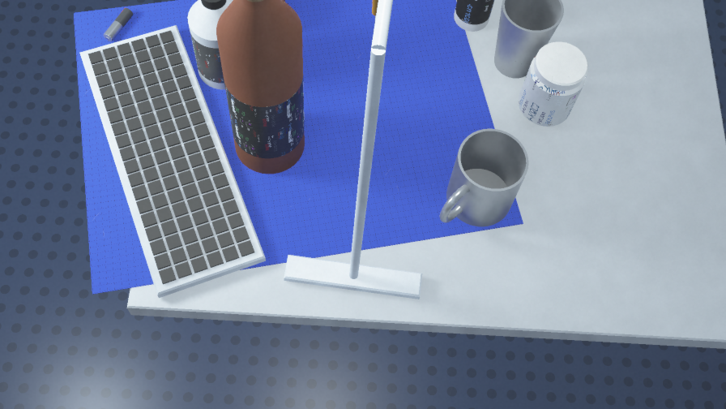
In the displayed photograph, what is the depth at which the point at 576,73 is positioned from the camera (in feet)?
3.454

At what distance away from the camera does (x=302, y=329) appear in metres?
1.700

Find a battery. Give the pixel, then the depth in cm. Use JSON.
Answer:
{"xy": [117, 24], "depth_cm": 115.2}

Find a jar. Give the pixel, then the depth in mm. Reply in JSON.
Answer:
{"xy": [553, 83], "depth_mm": 1049}

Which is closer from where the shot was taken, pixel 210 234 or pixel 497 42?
pixel 210 234

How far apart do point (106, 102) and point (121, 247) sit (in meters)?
0.195

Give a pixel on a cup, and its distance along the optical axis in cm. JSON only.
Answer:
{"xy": [521, 40], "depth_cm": 107.8}

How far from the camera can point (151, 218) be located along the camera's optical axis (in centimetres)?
102.9

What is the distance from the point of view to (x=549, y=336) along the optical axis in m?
1.027

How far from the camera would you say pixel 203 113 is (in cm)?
109.9

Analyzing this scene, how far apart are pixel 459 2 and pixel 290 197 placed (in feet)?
1.159

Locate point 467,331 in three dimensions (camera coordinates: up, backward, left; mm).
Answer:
(-149, -1024, -124)

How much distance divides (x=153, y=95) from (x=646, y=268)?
649 millimetres

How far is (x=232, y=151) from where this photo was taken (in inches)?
43.03

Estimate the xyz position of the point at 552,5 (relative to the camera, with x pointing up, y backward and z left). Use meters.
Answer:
(0.251, -1.095, -0.238)

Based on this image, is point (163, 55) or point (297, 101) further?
point (163, 55)

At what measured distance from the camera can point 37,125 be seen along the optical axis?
1.869m

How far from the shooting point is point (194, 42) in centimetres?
106.6

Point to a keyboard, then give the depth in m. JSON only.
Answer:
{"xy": [171, 161], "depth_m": 1.066}

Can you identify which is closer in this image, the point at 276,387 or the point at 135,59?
the point at 135,59

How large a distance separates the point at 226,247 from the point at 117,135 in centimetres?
20.6
